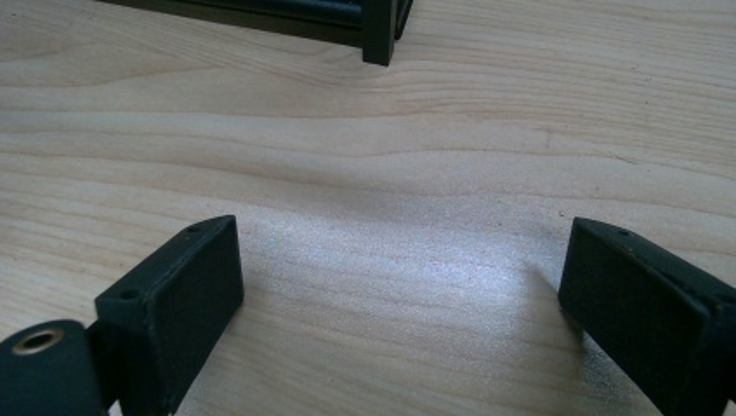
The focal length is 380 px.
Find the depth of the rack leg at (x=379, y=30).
15.8cm or so.

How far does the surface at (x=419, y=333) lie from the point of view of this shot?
It's 12.2cm away.

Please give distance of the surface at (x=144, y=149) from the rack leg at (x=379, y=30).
They're about 11.0cm apart.

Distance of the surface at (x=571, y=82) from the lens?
The camera is 16.3cm from the surface at (x=571, y=82).

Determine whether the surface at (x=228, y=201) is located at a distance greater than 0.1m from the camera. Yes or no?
yes

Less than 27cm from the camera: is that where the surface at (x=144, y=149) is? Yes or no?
yes

